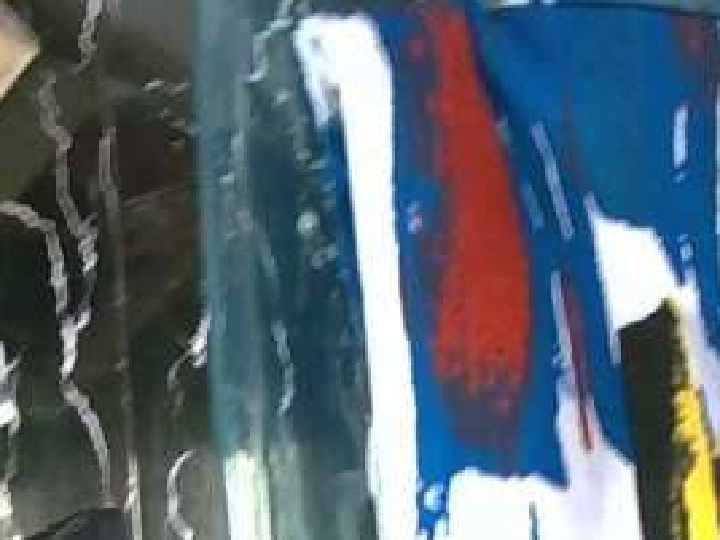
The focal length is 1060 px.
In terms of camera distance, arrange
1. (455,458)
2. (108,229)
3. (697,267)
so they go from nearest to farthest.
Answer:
(455,458), (697,267), (108,229)

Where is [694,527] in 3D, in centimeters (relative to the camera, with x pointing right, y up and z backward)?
(8.6, -6.6, -25.8)

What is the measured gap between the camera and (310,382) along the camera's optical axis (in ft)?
1.153

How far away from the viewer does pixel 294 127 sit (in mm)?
358

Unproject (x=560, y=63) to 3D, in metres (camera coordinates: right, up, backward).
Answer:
(0.053, 0.054, -0.283)

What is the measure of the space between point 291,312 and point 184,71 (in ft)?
0.294

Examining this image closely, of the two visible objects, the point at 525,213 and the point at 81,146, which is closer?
the point at 525,213

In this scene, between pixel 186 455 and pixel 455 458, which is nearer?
pixel 455 458

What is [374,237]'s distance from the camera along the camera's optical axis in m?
0.264

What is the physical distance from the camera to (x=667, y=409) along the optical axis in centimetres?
27.5

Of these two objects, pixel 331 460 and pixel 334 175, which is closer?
pixel 334 175

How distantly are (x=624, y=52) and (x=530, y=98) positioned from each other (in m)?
0.027

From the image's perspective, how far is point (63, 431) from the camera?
376 millimetres

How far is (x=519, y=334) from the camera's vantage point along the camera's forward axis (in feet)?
0.877

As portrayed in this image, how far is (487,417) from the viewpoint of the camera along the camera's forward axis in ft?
0.858

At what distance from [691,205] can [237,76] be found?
0.397ft

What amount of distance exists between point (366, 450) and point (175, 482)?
7.3 cm

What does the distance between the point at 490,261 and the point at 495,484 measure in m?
0.057

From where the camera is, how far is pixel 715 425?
26.9cm

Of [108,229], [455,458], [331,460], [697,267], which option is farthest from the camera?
[108,229]

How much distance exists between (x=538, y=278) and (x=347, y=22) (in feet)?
0.265

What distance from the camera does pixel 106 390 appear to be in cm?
37.2

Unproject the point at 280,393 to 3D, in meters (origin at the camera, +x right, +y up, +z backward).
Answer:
(-0.026, -0.042, -0.354)
